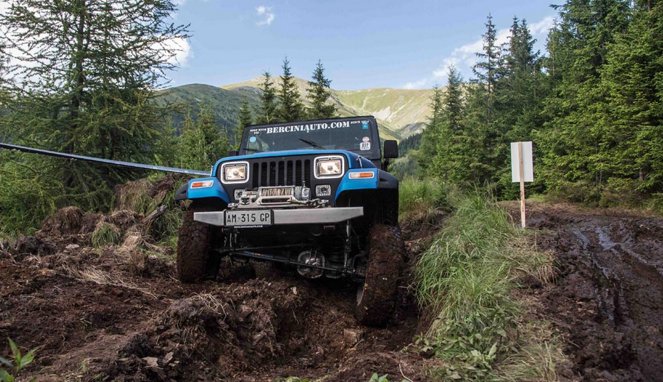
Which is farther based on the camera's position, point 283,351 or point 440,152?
point 440,152

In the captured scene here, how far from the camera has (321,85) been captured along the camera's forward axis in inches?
1065

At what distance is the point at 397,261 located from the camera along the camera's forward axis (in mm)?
3592

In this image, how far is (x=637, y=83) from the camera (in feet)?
34.7

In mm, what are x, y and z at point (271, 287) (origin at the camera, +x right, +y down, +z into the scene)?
(-557, 892, 3957)

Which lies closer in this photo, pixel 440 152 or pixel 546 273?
pixel 546 273

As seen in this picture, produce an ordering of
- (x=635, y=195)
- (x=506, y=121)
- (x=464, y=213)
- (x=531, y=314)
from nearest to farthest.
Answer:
(x=531, y=314), (x=464, y=213), (x=635, y=195), (x=506, y=121)

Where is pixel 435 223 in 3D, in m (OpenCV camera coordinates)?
(1.75, 0.54, 7.22)

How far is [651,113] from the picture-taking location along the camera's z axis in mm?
10062

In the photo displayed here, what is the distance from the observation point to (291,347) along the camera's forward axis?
3.36 metres

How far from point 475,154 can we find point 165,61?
15.4m

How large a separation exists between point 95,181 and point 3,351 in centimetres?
671

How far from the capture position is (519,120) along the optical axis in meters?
20.3

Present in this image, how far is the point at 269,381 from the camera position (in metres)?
2.66

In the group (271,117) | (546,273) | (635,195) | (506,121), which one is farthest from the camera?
(271,117)

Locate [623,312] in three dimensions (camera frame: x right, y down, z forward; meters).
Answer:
(2.23, 0.93, 3.29)

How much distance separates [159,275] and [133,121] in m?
5.06

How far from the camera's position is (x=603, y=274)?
12.6ft

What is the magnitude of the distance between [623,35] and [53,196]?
1432cm

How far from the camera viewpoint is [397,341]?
349 centimetres

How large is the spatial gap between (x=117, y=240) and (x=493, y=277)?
4.94 m

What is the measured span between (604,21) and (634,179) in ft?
21.7

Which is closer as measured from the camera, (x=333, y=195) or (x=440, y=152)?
(x=333, y=195)
